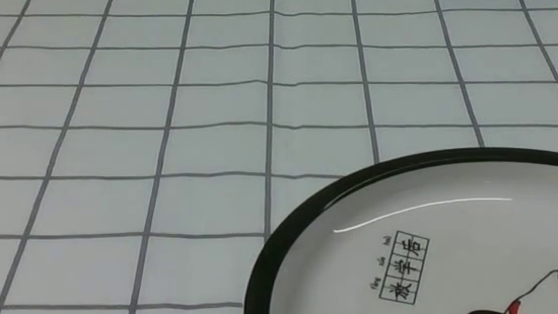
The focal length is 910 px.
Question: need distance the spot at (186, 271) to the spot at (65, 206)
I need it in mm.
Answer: 67 millimetres.

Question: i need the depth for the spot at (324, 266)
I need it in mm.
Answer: 326 millimetres.

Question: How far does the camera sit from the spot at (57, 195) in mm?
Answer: 378 millimetres.

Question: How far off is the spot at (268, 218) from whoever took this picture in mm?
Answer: 362 millimetres.

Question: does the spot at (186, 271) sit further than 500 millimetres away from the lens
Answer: No.

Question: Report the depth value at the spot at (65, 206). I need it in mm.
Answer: 371 millimetres.

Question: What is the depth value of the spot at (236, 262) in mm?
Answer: 340 millimetres.

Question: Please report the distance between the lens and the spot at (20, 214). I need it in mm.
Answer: 368 millimetres.

